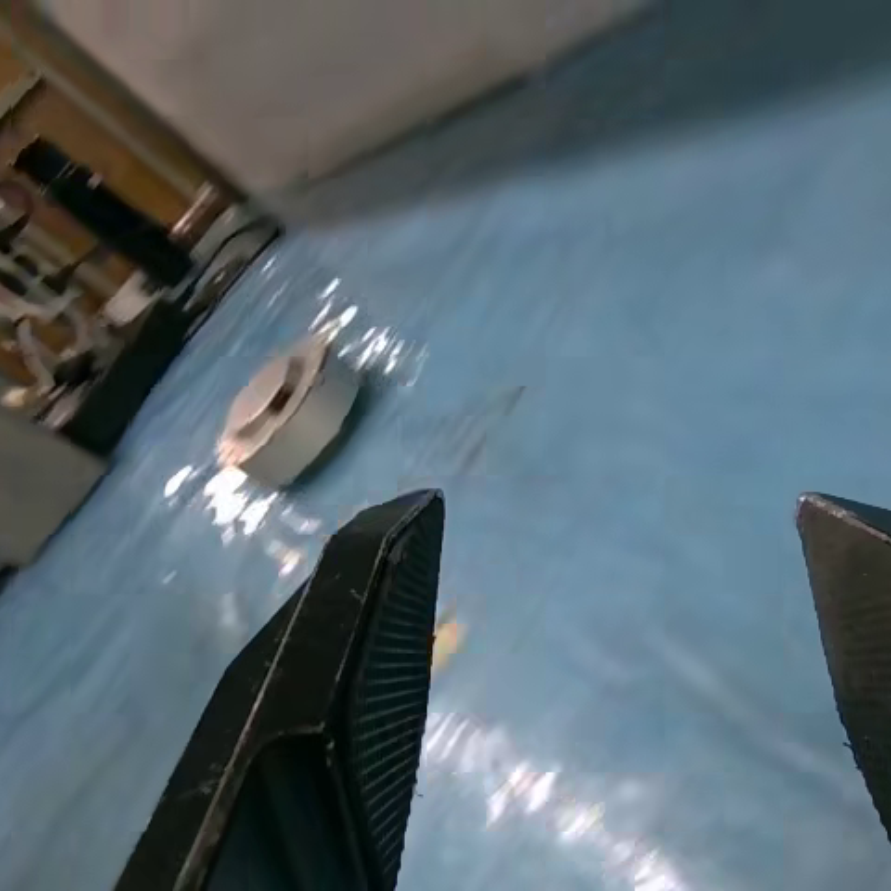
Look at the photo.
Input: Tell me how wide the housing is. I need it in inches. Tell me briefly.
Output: Maybe 3.2 inches.
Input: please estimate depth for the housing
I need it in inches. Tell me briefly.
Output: About 15.5 inches.
